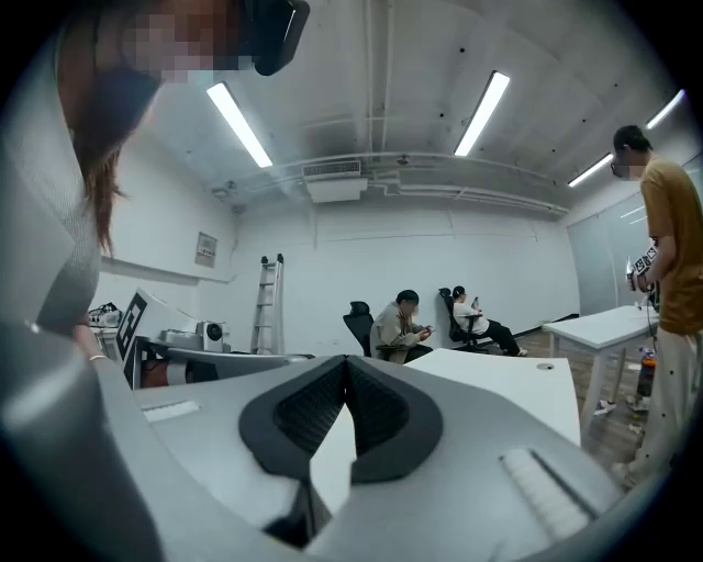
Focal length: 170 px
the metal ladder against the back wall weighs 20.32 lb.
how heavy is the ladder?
20.32 lb
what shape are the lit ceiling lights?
they're long, thin straight bars.
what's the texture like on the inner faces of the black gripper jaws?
they have a fine bumpy, grid-like texture.
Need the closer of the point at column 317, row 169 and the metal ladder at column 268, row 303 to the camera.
The point at column 317, row 169
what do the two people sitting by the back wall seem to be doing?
looking at handheld devices, probably phones
